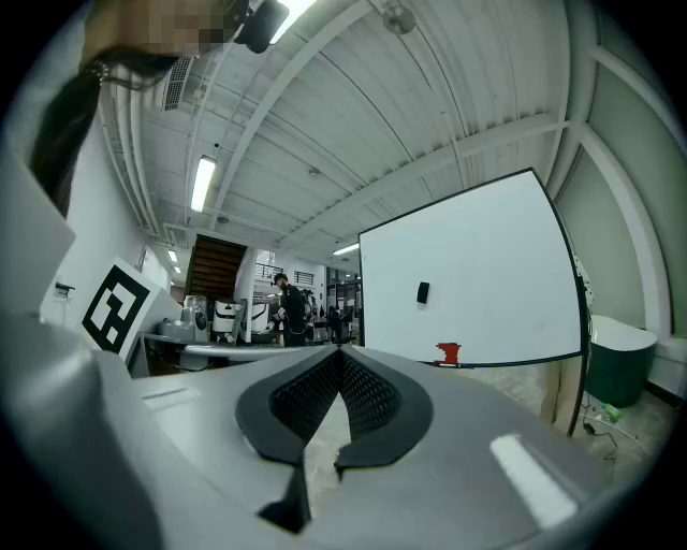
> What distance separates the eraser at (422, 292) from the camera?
0.75m
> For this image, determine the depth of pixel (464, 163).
1.46m
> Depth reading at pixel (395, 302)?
0.86m
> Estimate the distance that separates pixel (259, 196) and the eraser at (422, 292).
2.49m
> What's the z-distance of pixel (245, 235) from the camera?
3.01m
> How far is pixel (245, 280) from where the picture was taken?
3.34m
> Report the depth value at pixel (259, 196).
2.13m
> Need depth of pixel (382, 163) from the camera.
1.69m
